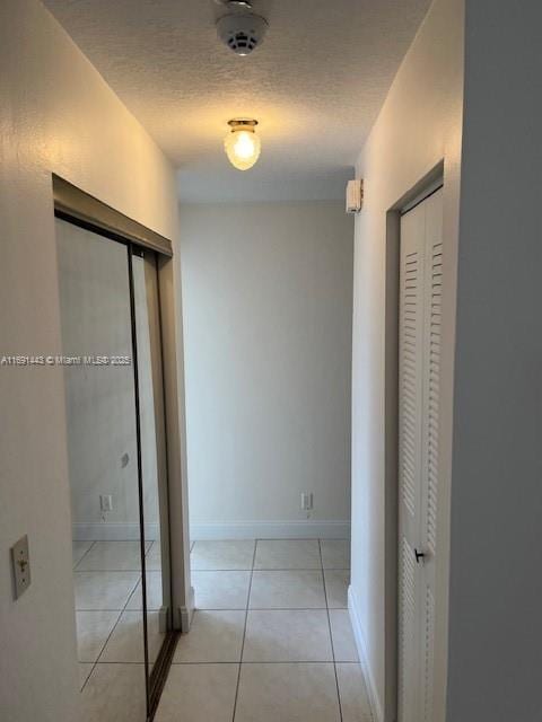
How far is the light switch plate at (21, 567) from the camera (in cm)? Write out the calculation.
Edges: (18, 539), (22, 595)
Physical size ≈ 11.5 cm
Apparent size = sqrt((22 - 18)^2 + (595 - 539)^2) = 56 px
Focal length ≈ 550 px
Distance = focal length * physical size / apparent size = 550 * 11.5 / 56 = 112.9 cm
